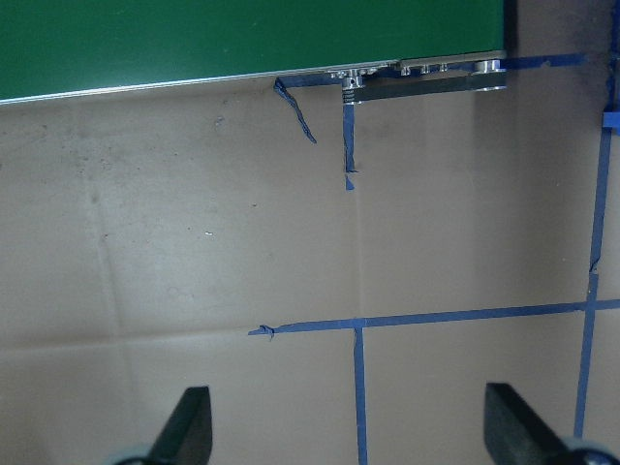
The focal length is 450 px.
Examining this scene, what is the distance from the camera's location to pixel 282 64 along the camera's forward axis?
33.3cm

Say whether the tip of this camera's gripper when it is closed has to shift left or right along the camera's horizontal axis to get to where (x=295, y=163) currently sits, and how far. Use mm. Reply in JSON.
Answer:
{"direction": "left", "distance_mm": 27}

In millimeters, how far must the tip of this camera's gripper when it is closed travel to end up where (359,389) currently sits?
343

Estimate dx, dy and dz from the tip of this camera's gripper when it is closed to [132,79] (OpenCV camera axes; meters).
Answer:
(-0.146, -0.171, 0.175)

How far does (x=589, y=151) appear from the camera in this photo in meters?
0.422

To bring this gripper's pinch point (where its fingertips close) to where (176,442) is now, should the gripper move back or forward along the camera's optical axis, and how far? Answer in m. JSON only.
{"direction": "back", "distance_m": 0.047}

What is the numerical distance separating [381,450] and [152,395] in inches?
10.15

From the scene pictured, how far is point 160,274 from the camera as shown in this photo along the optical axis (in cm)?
45.0

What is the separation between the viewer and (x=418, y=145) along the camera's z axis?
420 millimetres

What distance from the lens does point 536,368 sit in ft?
1.566

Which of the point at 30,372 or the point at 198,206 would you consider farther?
the point at 30,372

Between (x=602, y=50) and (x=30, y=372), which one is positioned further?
(x=30, y=372)

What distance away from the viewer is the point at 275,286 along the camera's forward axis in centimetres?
45.4

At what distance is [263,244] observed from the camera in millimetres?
443

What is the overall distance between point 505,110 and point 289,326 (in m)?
0.294

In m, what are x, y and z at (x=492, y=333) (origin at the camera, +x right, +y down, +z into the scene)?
(0.187, 0.105, 0.467)

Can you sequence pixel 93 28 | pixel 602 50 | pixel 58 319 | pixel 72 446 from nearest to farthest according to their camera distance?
1. pixel 93 28
2. pixel 602 50
3. pixel 58 319
4. pixel 72 446

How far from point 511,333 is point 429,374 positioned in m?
0.095

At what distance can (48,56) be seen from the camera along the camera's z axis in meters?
0.332

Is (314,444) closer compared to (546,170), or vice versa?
(546,170)

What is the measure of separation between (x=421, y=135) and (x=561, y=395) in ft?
1.059

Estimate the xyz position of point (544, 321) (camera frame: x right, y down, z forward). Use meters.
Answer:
(0.240, 0.091, 0.464)

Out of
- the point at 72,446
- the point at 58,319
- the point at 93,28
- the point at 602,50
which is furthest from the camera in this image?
the point at 72,446

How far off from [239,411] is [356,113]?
33.3 centimetres

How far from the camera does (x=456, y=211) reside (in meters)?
0.436

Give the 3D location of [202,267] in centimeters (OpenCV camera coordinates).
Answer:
(-10.9, 3.5, 44.9)

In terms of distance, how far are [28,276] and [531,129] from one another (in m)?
0.508
